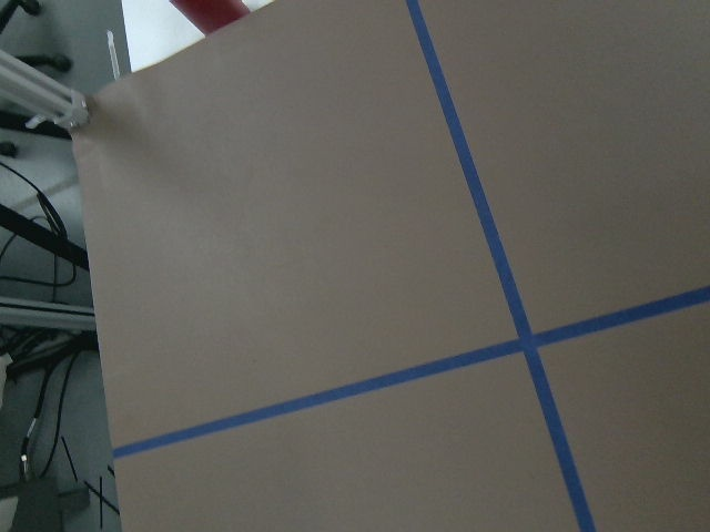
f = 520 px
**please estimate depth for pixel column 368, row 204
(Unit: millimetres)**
Roughly 442 millimetres from the viewpoint.

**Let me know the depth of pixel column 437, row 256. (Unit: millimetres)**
Somewhere near 414 millimetres.

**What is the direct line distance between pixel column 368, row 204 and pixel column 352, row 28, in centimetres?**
About 17.2 centimetres, straight-line.

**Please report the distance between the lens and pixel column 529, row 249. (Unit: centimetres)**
Its depth is about 39.1 centimetres.

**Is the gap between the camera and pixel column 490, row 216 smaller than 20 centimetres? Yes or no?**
No

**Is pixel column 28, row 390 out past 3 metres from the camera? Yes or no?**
No

